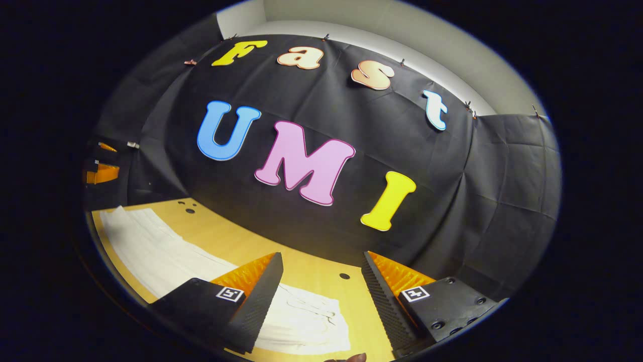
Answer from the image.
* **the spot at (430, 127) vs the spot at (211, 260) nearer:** spot at (211, 260)
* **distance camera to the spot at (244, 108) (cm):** 59
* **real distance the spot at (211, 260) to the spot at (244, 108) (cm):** 71
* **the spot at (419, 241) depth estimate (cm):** 71
